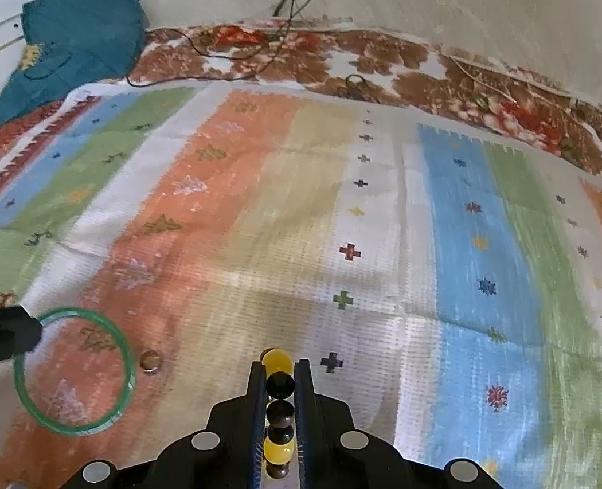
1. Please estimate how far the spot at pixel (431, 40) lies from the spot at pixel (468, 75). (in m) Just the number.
0.152
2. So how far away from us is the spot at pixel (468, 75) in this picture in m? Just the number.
0.660
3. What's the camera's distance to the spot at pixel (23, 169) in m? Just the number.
0.435
